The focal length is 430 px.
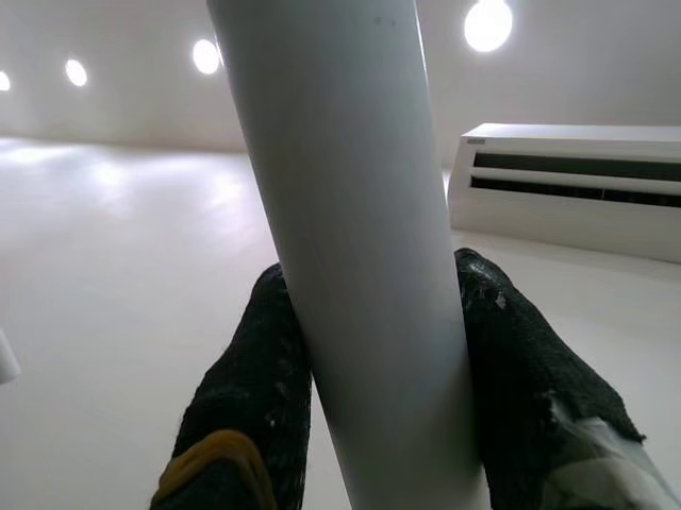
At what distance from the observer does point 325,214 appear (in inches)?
2.41

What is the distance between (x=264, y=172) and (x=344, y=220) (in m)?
0.015

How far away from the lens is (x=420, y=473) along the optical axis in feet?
0.233

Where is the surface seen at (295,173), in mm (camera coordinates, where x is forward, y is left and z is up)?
(61, 7, 11)

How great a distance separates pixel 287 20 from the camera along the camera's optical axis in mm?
55

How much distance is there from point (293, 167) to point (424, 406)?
0.139ft

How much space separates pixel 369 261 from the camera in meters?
0.062

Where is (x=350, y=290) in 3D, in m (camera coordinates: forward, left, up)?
(0.063, -0.001, -0.006)

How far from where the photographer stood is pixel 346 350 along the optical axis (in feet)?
0.221

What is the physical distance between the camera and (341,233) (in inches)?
2.42

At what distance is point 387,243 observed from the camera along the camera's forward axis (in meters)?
0.061

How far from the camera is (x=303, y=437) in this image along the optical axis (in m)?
0.062

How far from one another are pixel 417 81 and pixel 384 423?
0.175ft

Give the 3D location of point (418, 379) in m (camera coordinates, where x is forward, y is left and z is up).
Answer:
(0.067, -0.012, -0.020)

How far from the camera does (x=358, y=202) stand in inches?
2.37

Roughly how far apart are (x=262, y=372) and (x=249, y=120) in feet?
0.120
